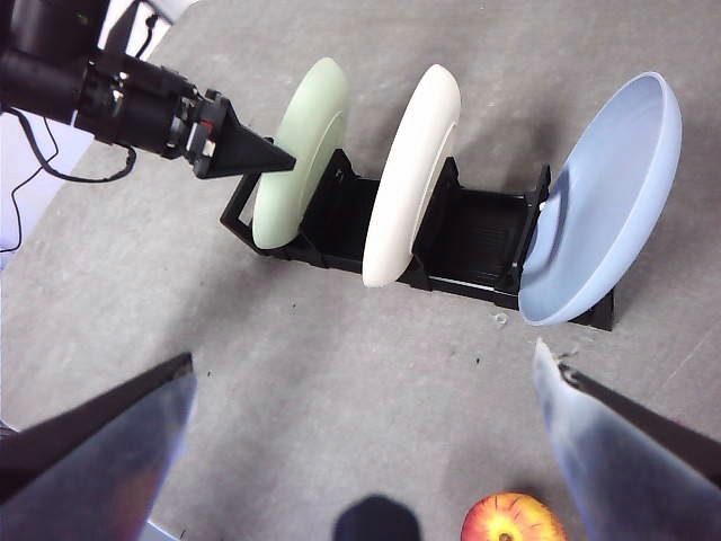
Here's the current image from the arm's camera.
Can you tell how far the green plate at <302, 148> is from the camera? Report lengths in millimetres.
443 millimetres
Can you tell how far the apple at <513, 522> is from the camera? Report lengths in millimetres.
343 millimetres
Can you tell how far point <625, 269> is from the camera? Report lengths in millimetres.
315 millimetres
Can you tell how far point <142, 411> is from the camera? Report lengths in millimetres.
102 millimetres
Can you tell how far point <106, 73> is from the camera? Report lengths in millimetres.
340 millimetres
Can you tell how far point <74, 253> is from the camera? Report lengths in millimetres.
770 millimetres
